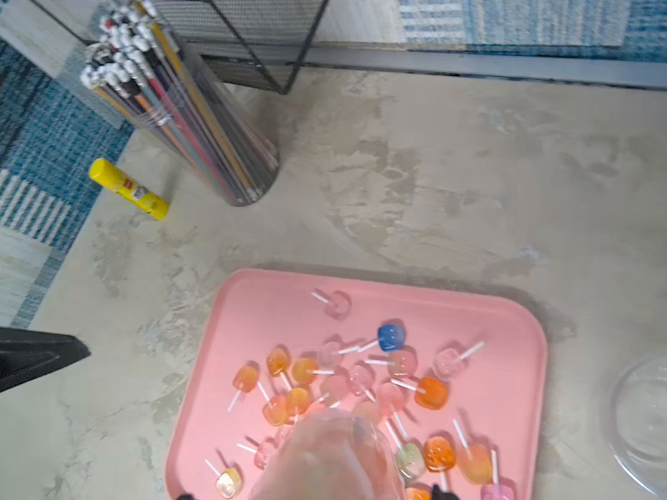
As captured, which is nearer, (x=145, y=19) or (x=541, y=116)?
(x=145, y=19)

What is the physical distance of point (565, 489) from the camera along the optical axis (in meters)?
0.256

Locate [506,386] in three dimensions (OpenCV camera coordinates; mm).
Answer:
(123, 92, 291)

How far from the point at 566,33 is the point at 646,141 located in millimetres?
122

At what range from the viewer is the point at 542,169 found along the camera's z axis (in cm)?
34.8

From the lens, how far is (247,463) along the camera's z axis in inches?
13.64

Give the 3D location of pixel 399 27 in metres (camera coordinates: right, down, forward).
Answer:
(0.069, -0.217, 0.462)

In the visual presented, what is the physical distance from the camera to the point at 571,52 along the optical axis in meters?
0.399

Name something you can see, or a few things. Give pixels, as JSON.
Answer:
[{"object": "clear jar", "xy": [326, 499]}]

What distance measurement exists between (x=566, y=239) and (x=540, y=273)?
3.1cm

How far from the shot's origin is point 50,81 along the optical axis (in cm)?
59.9

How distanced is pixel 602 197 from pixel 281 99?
356 mm

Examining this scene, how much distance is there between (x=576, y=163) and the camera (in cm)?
34.0

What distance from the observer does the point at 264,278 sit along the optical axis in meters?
0.416

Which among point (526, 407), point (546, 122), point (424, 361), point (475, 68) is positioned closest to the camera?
point (526, 407)

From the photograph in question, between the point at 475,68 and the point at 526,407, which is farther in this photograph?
the point at 475,68

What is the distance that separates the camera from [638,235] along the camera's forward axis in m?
0.301

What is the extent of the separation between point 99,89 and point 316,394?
11.47 inches
